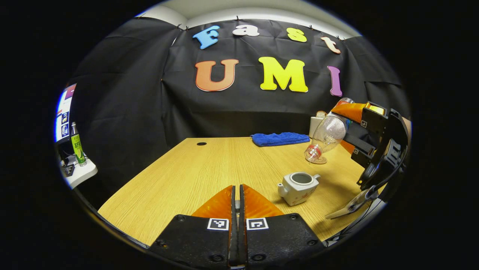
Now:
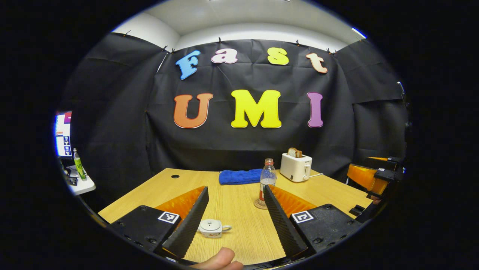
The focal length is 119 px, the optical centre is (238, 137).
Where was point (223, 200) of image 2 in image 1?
[273, 158]
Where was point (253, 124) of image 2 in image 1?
[282, 87]
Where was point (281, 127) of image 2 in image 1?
[308, 92]
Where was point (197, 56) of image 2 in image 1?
[216, 30]
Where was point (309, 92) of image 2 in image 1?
[329, 65]
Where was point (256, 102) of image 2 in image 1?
[284, 68]
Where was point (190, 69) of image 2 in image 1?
[211, 40]
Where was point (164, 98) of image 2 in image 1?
[183, 66]
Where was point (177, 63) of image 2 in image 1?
[194, 36]
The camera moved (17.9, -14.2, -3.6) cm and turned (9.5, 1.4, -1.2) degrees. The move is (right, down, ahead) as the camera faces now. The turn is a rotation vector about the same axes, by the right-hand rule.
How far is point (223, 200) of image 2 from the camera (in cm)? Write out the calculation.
Match in image 1: (273, 158)
Lens distortion: too large to triangulate
Estimated depth ≈ 44.2 cm
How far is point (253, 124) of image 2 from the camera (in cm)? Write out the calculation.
Match in image 1: (282, 87)
Lens distortion: too large to triangulate
Estimated depth ≈ 78.7 cm
